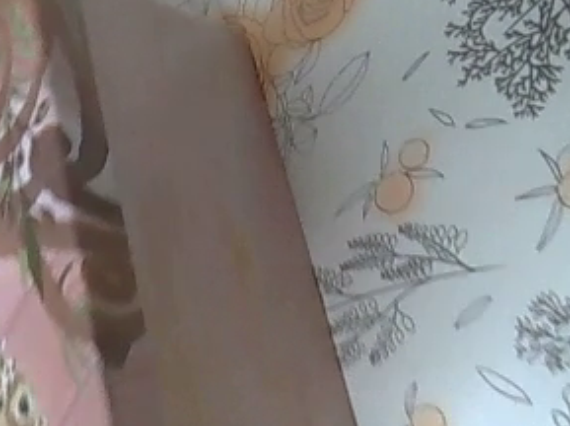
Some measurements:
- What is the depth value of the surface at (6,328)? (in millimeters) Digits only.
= 169
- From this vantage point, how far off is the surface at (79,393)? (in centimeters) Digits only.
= 14.8
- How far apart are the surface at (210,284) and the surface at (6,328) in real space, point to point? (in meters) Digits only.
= 0.049
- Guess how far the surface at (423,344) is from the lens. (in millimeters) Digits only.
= 199
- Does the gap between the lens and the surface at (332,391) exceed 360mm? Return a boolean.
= false
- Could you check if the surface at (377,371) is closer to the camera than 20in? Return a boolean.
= true
